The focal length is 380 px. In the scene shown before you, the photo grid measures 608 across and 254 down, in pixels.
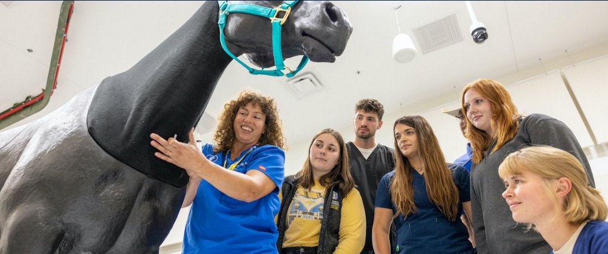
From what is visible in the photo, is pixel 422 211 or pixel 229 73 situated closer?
pixel 422 211

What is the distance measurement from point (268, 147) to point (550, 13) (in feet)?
11.2

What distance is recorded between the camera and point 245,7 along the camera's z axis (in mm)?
975

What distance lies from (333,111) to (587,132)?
2644mm

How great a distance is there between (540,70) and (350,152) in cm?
318

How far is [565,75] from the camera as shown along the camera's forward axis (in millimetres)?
4012

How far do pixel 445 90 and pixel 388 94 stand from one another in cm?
70

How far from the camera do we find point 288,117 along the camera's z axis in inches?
195

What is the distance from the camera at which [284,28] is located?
95cm

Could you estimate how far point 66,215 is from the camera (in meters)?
0.81

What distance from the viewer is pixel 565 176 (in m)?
1.05

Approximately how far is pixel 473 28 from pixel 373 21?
841 mm

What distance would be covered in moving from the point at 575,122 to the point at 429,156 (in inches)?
117

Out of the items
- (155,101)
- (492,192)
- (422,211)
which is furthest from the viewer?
(422,211)

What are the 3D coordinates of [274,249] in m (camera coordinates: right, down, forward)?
(-0.09, 0.36, 1.11)

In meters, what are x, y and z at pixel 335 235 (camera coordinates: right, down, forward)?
(0.13, 0.45, 1.60)

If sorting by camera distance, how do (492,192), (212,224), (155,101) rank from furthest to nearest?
(492,192), (212,224), (155,101)

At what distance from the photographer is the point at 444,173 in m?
1.58

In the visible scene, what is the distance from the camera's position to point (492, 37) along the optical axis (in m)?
3.75

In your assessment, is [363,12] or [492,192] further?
[363,12]

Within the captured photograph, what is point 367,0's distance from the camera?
3.10 metres

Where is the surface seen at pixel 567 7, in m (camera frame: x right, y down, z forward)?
(2.36, -1.07, 3.43)

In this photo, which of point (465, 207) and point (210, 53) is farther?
point (465, 207)
